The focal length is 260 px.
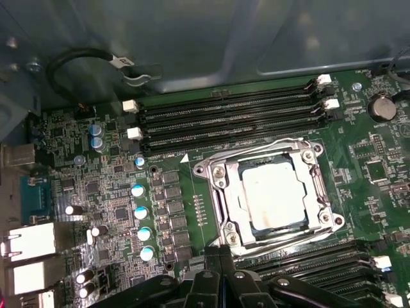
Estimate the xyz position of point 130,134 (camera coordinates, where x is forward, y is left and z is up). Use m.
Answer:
(0.167, 0.048, 0.015)

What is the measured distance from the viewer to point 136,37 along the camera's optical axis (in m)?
0.138

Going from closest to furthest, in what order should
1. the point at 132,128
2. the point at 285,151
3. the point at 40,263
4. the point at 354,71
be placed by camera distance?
the point at 40,263 → the point at 132,128 → the point at 285,151 → the point at 354,71

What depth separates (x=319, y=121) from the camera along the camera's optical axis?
0.197 metres

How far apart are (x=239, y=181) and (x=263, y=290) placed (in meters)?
0.090

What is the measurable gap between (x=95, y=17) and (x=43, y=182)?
0.112 m

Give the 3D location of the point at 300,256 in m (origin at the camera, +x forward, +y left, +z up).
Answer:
(0.178, -0.068, -0.070)

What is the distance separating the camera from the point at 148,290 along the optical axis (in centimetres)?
9.9

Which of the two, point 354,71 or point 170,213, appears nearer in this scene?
point 170,213

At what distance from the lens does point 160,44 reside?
0.147m

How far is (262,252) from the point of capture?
17.6 centimetres

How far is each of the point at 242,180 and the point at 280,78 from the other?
0.306 ft

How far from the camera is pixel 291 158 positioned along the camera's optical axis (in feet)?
0.617

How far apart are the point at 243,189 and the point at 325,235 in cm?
7.0

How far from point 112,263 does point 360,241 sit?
173 mm

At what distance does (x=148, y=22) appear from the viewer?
12.8cm

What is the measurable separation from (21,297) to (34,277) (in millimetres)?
18

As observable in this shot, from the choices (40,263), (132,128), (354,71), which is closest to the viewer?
(40,263)

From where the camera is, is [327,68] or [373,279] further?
[327,68]

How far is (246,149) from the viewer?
0.190 meters

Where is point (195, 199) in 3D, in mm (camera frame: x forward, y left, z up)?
(180, 6, -30)

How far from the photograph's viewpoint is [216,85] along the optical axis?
7.95 inches

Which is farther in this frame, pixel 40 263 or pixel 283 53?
pixel 283 53
